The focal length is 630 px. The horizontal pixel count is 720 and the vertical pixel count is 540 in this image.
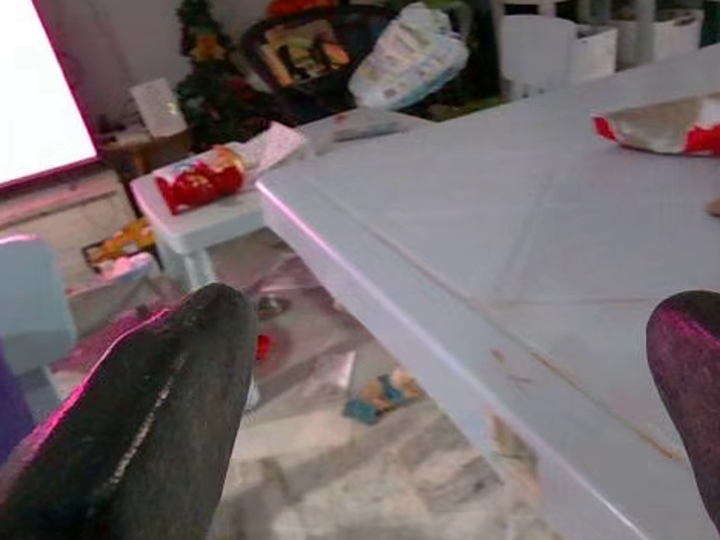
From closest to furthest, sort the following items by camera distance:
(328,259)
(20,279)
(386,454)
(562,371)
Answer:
(562,371), (328,259), (20,279), (386,454)

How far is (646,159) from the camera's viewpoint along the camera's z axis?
43.0 cm

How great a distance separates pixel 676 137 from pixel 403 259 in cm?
21.3

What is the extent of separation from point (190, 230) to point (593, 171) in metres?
0.933

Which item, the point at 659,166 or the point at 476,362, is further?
the point at 659,166

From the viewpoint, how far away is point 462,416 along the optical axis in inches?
10.76

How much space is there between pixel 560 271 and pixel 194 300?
0.260 m

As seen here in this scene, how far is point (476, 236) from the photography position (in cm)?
37.4

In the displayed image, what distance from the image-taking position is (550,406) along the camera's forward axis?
231mm

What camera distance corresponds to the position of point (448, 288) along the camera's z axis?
325mm

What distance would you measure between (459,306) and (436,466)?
0.912m

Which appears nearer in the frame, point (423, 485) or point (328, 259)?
point (328, 259)

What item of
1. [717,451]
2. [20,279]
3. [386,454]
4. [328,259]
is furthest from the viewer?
[386,454]

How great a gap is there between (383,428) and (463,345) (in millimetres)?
1026

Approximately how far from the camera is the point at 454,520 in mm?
1039

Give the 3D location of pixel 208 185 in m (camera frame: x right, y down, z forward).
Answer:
(-0.310, -0.174, 1.313)

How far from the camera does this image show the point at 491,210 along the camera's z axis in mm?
405

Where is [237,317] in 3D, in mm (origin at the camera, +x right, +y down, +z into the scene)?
(-18, 7, 97)

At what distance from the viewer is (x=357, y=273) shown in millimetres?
362

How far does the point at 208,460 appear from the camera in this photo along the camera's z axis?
0.080 metres

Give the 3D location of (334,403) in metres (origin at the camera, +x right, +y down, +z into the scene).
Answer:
(-0.053, 0.291, 1.360)

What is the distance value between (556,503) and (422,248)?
0.187m

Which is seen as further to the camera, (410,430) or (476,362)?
(410,430)
